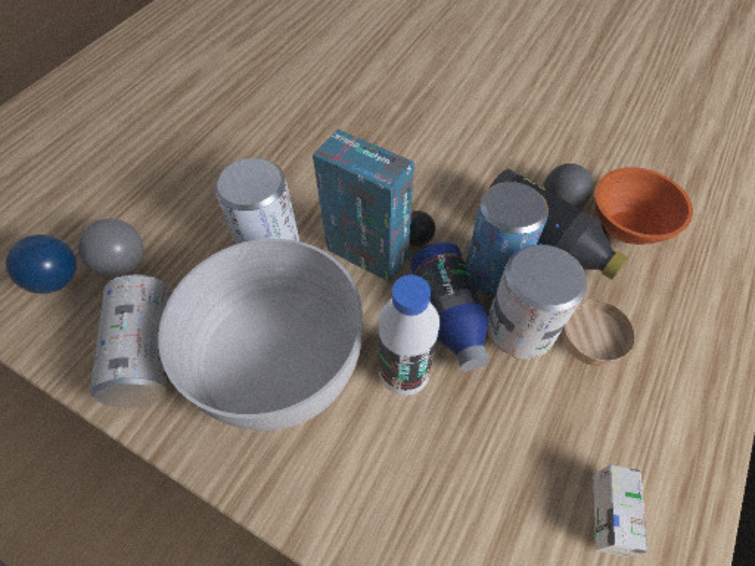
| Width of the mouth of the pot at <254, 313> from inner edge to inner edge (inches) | 7.2 in |
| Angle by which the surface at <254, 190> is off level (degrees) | 0 deg |
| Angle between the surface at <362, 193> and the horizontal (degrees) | 90 deg |
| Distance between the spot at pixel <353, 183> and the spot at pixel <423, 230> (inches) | 5.2 in |
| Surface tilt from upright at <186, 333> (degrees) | 11 deg |
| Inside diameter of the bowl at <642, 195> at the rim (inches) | 3.9 in |
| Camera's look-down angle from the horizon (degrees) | 57 deg |
